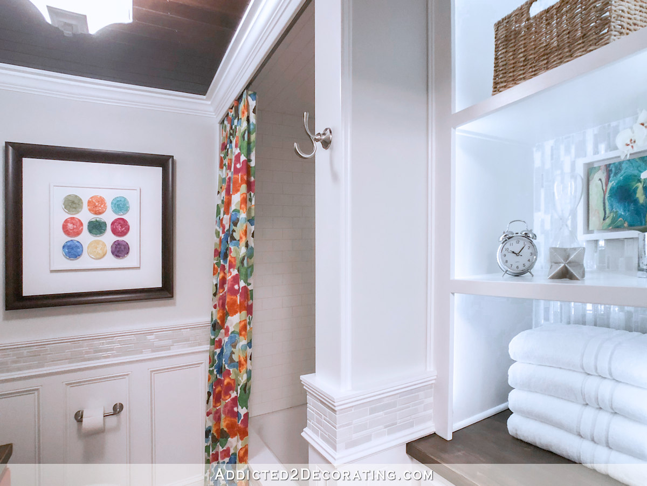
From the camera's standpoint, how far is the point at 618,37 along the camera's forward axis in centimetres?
65

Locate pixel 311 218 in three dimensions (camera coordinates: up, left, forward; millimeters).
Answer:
(180, 87, 2586)

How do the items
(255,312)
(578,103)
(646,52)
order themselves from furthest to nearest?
(255,312) > (578,103) > (646,52)

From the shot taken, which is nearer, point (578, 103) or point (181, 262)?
point (578, 103)

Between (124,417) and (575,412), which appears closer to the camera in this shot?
(575,412)

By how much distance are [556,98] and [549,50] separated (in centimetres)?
10

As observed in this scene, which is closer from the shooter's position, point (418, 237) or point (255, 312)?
point (418, 237)

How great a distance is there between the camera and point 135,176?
206 centimetres

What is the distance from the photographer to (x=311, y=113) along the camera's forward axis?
2.47 meters

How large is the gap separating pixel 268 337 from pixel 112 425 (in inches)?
40.0

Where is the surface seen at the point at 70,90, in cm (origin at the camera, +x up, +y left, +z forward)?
(85, 141, 192)

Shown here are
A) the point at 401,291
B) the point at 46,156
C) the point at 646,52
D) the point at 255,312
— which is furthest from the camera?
the point at 255,312

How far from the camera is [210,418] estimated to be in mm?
2006

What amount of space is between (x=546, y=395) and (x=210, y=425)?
182 centimetres

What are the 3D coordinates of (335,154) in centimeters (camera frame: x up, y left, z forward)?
(23, -3, 89)

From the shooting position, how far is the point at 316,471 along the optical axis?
928 mm

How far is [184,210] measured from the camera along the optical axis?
221 centimetres

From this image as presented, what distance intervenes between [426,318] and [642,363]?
0.47 m

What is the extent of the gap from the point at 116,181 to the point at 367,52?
1739mm

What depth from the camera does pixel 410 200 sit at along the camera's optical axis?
38.5 inches

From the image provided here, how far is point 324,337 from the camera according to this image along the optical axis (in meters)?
0.94

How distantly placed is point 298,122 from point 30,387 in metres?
2.23

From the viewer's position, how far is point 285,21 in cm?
118
